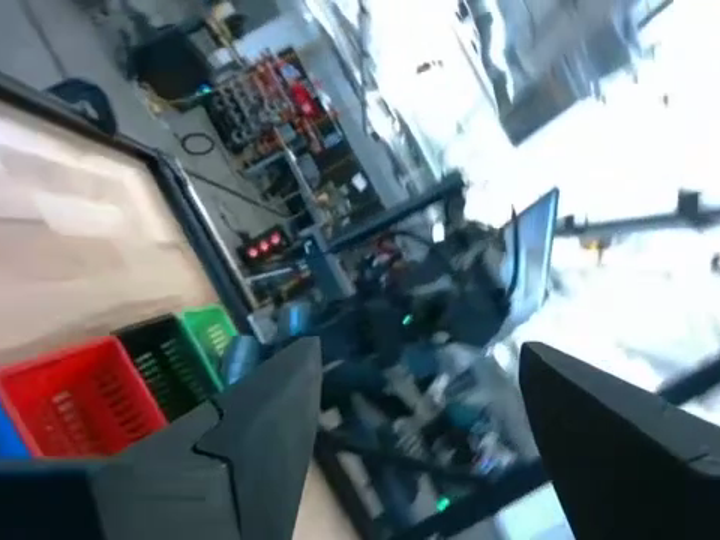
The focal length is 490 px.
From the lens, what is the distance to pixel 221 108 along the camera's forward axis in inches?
161.99

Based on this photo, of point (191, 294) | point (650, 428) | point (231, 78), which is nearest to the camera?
point (650, 428)

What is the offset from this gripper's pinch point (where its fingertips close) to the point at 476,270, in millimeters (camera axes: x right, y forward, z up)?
(118, 438, 19)

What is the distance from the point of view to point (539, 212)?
3.770ft

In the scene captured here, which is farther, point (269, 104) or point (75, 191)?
point (269, 104)

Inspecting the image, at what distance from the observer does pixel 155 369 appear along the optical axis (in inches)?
16.44

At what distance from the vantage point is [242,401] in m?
0.073

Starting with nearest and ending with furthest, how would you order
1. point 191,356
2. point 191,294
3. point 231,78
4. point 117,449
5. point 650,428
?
point 650,428, point 117,449, point 191,356, point 191,294, point 231,78

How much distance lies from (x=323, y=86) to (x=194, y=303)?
149.85 inches

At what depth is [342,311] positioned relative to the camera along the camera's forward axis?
0.515 metres

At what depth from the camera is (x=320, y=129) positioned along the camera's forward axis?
13.545 feet

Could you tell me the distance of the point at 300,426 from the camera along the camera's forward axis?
0.085m

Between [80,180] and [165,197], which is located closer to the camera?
[80,180]

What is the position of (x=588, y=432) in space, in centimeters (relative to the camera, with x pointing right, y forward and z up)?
(3.7, 7.6, -2.6)

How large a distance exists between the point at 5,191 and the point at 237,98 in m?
3.997

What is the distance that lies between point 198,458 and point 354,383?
3.588ft

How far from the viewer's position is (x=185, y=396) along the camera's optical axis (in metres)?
0.437

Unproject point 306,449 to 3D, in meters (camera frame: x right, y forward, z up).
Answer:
(-0.010, 0.092, -0.034)

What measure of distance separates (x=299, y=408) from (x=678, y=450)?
0.056 m

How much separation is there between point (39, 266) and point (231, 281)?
416mm

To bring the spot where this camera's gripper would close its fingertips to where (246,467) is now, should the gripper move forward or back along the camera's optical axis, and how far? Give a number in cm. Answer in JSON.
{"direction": "back", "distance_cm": 4.7}

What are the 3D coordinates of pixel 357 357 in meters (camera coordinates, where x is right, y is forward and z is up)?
(-0.002, 0.505, -0.091)

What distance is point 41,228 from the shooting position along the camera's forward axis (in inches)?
16.98

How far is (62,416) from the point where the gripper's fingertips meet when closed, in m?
0.281

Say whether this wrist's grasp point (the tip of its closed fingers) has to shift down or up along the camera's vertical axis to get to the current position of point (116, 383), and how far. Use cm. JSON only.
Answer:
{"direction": "down", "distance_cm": 5.1}

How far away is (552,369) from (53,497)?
0.078 m

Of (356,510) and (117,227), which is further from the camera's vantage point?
(356,510)
